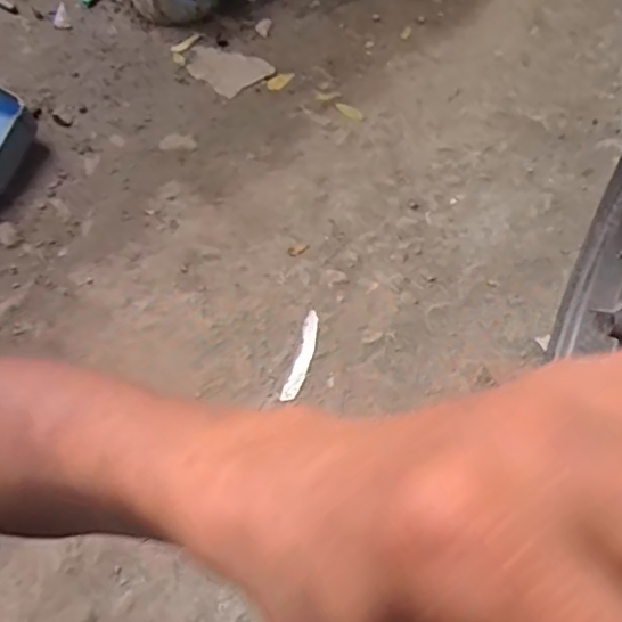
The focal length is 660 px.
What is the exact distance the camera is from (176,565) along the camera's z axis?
698mm

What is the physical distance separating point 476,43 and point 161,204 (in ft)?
1.975

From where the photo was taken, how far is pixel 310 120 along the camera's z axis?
38.83 inches

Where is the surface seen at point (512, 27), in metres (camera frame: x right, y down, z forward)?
(0.352, -0.496, 1.090)

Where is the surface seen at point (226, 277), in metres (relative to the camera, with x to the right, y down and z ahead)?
(-0.105, -0.045, 0.833)

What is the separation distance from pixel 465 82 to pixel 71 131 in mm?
614

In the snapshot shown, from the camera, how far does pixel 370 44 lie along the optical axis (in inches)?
43.30

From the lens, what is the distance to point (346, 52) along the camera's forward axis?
1075 millimetres

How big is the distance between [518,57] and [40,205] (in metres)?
0.781

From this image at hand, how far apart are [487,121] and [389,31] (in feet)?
0.961

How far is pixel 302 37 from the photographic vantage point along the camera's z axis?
107.6 cm

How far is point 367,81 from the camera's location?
105.1cm

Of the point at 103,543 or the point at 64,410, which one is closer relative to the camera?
the point at 64,410

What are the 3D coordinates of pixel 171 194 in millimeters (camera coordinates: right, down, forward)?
(-194, -167, 927)

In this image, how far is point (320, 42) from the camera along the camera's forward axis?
3.520 ft

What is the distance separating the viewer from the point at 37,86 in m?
1.042

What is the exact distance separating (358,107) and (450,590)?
0.990 metres

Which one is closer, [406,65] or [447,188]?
[447,188]

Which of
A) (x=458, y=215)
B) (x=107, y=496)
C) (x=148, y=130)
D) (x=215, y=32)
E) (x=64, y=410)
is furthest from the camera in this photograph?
(x=215, y=32)

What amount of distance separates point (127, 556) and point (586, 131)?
2.711 feet

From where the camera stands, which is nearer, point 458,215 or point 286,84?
point 458,215

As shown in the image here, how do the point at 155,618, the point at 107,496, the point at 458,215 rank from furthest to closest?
the point at 458,215
the point at 155,618
the point at 107,496

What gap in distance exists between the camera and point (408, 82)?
1029mm
